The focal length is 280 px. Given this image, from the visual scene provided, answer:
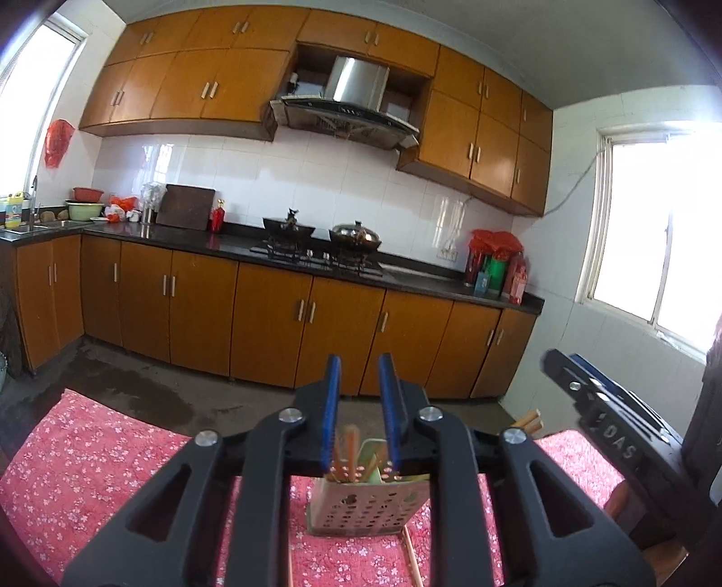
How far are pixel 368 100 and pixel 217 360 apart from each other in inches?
68.01

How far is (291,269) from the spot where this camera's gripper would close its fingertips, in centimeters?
121.7

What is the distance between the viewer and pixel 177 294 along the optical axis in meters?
1.208

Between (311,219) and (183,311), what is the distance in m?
1.003

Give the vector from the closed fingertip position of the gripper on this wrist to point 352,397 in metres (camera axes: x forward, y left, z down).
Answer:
(1.469, 0.041, 0.582)

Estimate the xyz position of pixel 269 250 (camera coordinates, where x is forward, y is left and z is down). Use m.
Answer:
(1.426, 0.482, -0.237)

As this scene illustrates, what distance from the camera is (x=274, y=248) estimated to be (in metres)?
1.455

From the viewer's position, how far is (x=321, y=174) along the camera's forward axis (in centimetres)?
172.2

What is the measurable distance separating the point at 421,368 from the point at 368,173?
4.321ft

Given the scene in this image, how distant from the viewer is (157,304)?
119.7cm

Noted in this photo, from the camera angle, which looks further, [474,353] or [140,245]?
[474,353]

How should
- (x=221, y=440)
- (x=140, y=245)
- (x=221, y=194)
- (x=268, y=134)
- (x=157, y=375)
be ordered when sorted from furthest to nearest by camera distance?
1. (x=221, y=194)
2. (x=268, y=134)
3. (x=157, y=375)
4. (x=140, y=245)
5. (x=221, y=440)

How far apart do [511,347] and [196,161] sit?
2529 millimetres

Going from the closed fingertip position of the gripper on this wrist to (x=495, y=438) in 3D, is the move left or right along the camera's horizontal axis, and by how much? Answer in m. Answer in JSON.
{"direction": "right", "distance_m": 0.044}

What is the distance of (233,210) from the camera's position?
5.473ft

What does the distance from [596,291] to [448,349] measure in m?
1.098

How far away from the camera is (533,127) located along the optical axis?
4.944 feet

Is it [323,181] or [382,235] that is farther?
[382,235]

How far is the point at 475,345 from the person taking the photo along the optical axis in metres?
1.603

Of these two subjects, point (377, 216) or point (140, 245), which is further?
point (377, 216)

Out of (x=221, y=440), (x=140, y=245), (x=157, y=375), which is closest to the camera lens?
(x=221, y=440)

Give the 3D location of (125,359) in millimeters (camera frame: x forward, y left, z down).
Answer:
(1208, 1423, 391)

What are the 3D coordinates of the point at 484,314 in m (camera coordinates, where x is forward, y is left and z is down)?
(1.554, -0.753, 0.115)

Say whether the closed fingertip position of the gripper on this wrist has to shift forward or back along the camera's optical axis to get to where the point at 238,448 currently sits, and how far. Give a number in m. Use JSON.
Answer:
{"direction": "back", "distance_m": 0.060}

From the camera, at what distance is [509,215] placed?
2.048 meters

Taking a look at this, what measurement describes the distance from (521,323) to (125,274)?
8.056 feet

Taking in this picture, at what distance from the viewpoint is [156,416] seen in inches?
37.57
